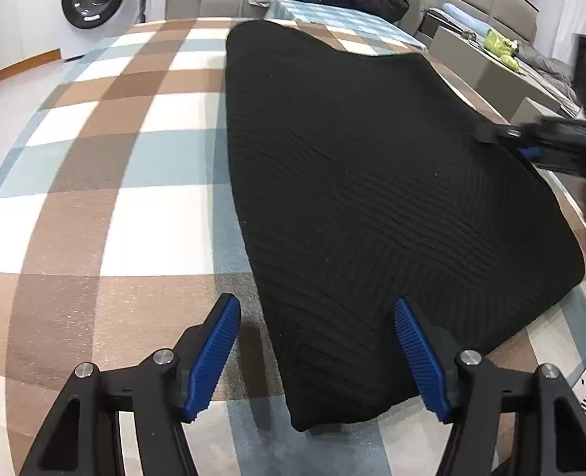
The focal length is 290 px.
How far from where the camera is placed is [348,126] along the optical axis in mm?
213

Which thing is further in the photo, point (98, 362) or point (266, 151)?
point (266, 151)

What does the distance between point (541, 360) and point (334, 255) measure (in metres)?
0.19

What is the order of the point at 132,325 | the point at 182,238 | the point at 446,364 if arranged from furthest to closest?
1. the point at 182,238
2. the point at 132,325
3. the point at 446,364

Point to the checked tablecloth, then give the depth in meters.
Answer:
[112,163], 0.193 meters

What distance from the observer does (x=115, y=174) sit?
7.36 inches

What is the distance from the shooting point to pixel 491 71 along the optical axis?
2.086ft

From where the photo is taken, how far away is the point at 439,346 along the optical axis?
0.08 meters

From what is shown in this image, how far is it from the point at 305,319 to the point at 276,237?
4.3cm

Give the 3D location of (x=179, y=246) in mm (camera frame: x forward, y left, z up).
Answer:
(165, 68, -6)

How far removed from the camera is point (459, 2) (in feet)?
6.98

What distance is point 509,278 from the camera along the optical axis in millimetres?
160

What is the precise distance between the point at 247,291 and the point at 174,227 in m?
0.06

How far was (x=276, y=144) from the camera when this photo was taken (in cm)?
18.1

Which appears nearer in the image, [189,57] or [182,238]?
[182,238]

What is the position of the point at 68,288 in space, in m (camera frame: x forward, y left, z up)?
(0.133, 0.134, -0.032)

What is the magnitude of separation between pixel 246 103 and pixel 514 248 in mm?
235

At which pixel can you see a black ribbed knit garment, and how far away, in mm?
(372, 186), 181 mm

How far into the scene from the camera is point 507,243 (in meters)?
0.18
